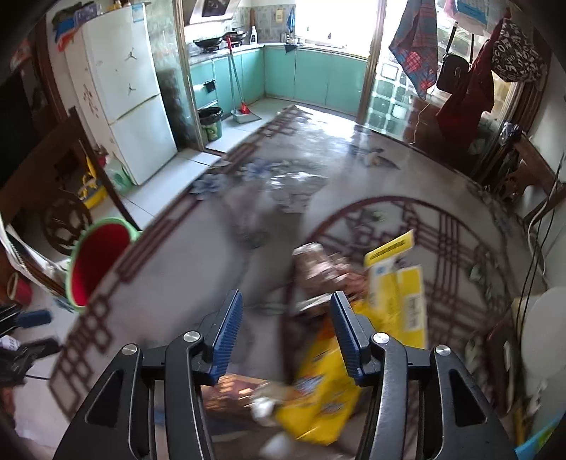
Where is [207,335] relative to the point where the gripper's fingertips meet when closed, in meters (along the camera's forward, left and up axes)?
(-0.052, 0.032, -0.002)

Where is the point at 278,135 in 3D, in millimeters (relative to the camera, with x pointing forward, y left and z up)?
(451, 10, 232)

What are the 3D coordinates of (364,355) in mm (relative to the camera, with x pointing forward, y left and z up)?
(70, -30, -44)

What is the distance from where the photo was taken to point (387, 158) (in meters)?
0.419

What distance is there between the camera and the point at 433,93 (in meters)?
0.607

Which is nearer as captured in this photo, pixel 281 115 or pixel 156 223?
pixel 156 223

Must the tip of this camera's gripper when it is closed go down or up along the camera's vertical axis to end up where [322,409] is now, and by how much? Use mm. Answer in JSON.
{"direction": "down", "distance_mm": 100}

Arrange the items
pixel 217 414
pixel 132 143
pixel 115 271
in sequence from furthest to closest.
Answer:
pixel 132 143, pixel 115 271, pixel 217 414

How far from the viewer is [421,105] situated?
70.0cm

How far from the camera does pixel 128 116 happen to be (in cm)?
106.3

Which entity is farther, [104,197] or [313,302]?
[104,197]

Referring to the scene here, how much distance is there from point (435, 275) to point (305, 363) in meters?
0.225

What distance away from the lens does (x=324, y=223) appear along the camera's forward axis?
314mm

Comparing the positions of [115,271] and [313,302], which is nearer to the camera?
[313,302]

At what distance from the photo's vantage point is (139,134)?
1234 mm

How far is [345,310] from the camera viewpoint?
95 mm

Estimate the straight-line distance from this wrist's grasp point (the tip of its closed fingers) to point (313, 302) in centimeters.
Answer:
7.6

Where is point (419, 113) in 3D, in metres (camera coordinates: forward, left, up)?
(0.726, -0.618, 0.570)

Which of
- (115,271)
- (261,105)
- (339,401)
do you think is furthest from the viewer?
(261,105)

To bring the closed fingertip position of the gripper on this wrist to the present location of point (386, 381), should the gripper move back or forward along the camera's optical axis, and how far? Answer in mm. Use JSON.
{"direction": "back", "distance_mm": 77}

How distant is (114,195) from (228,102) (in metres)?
1.877

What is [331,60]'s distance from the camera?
5.602 ft

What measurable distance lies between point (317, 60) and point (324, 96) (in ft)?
1.512

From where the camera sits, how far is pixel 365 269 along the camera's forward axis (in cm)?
27.2

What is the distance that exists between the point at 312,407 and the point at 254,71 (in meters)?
2.800

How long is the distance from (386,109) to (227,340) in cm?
113.3

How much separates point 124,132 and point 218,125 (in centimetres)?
86.9
